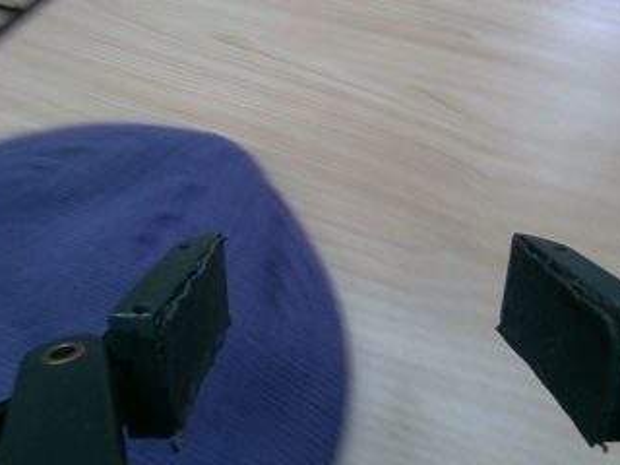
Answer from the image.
Find the depth of pixel (549, 330). approximately 8 cm
Pick the farther one: pixel (307, 262) or pixel (305, 62). pixel (305, 62)
From pixel (549, 330), how far is pixel (307, 262)? approximately 10 cm
